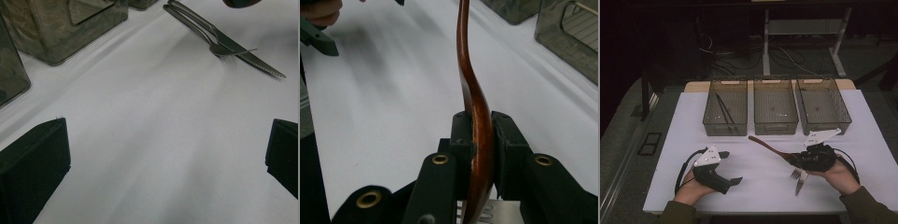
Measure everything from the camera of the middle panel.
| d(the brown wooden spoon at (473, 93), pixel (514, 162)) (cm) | 3.6 |
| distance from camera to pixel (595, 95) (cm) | 18.4 |
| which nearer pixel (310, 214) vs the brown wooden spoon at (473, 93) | brown wooden spoon at (473, 93) |
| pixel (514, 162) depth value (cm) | 7.0 |
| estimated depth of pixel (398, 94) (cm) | 23.0 |
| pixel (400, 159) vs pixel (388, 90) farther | pixel (388, 90) |
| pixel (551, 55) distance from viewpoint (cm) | 21.9 |
